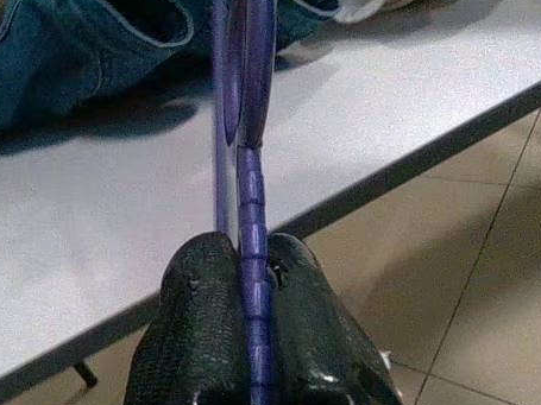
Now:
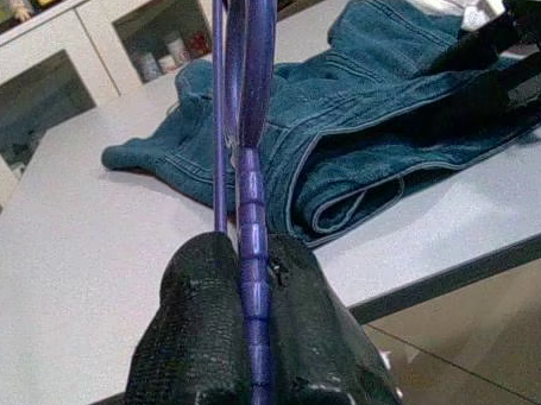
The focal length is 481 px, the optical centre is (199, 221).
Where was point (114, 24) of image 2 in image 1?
out of view
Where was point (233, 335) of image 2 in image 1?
on the gripper
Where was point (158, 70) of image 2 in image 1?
hidden
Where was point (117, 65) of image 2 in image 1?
out of view
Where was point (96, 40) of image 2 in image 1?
out of view
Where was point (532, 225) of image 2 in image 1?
[294, 199]
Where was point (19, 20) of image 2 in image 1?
out of view
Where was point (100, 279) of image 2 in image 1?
out of view
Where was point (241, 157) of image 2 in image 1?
on the gripper
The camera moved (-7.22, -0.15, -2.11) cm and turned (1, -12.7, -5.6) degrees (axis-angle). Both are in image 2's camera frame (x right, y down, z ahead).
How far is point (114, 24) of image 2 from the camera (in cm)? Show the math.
In image 1: out of view, so can't triangulate
Depth ≈ 112.0 cm
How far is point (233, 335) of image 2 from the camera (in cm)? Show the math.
In image 1: it moves with the camera, so can't triangulate
Depth ≈ 6.4 cm
